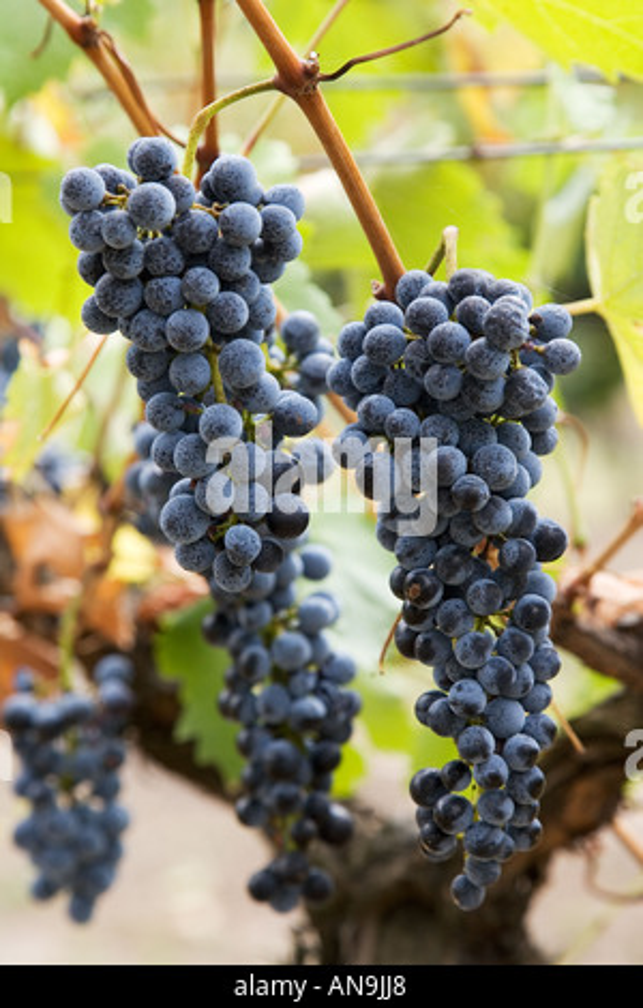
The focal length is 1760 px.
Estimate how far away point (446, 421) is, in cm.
44.2
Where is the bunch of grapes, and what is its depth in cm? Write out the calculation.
Position in the image: (228, 462)
Opposite edges: (163, 140), (318, 899)
Size in the image = sqrt((318 - 163)**2 + (899 - 140)**2) = 775 px
Physical size ~ 19.5 cm
Distance = focal length * physical size / size in the image = 1760 * 19.5 / 775 = 44.3 cm
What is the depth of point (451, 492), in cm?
44.0
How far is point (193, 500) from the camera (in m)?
0.442
